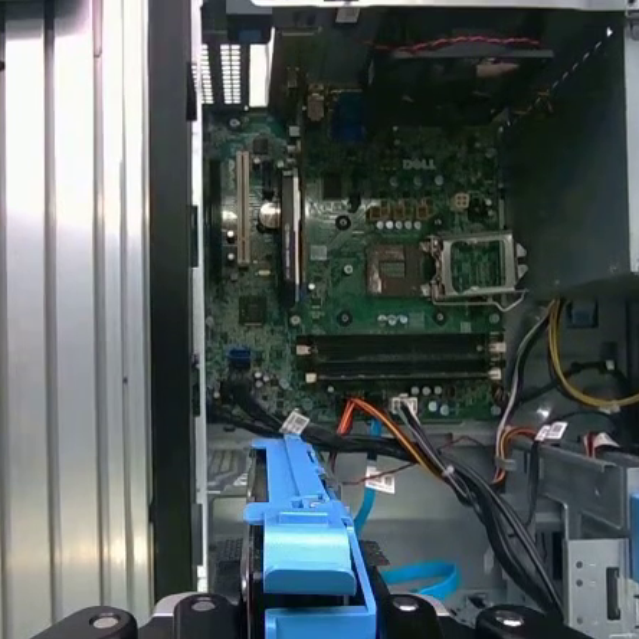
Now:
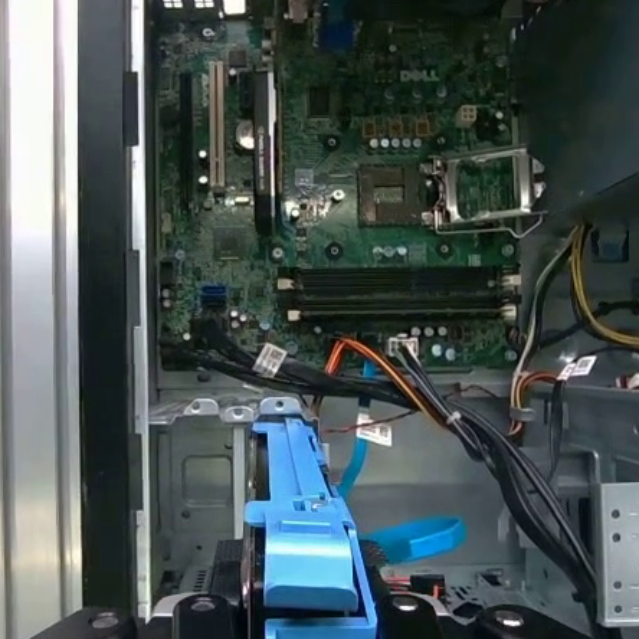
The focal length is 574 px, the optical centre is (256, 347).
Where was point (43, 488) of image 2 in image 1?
[85, 518]
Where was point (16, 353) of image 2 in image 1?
[61, 404]
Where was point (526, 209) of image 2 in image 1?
[510, 287]
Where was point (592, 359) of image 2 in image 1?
[563, 425]
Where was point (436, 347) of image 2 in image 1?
[432, 404]
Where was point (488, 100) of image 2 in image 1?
[478, 186]
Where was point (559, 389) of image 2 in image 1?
[536, 448]
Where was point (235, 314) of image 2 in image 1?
[258, 375]
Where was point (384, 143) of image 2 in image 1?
[389, 224]
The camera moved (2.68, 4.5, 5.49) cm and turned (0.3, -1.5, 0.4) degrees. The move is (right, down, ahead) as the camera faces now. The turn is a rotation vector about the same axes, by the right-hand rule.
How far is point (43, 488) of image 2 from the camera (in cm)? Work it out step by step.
Same point in image 1: (85, 518)
Lens distortion: small
Corrected for the turn = (85, 518) rotated by (-0.3, 1.5, -0.4) degrees = (102, 521)
Shift in x = 102 - 43 = 59 px
Pixels from centre = 102 - 256 = -154 px
Depth = (focal length × move right - pixels from centre × move ahead) / shift = (574 × 2.68 - (-154) × 5.49) / 59 = (1538.32 - (-845.46)) / 59 = 2383.78 / 59 = 40.4 cm
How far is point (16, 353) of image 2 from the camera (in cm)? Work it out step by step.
Same point in image 1: (61, 404)
Lens distortion: small
Corrected for the turn = (61, 404) rotated by (-0.3, 1.5, -0.4) degrees = (78, 408)
Shift in x = 78 - 16 = 62 px
Pixels from centre = 78 - 256 = -178 px
Depth = (focal length × move right - pixels from centre × move ahead) / shift = (574 × 2.68 - (-178) × 5.49) / 62 = (1538.32 - (-977.22)) / 62 = 2515.54 / 62 = 40.6 cm
